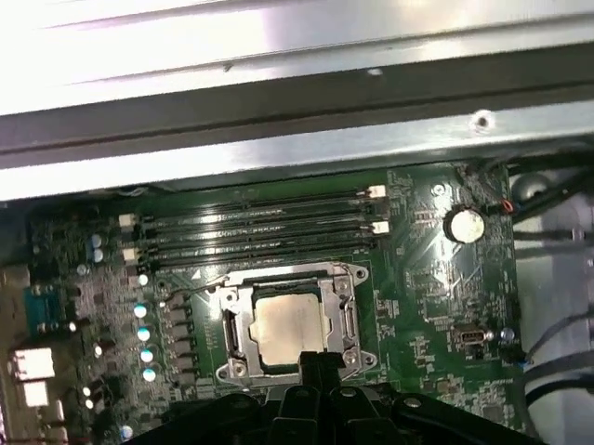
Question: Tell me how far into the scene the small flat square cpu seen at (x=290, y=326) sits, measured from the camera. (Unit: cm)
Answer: Its depth is about 22.8 cm.

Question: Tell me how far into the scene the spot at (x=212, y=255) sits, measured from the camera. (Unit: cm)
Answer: Its depth is about 23.5 cm.

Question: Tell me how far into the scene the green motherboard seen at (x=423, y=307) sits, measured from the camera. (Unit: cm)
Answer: Its depth is about 23.4 cm.

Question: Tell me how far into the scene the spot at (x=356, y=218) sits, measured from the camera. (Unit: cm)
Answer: Its depth is about 23.0 cm.

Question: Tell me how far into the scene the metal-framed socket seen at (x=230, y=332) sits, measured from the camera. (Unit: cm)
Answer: Its depth is about 23.2 cm.

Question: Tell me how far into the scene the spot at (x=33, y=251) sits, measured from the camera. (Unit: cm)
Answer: Its depth is about 23.1 cm.

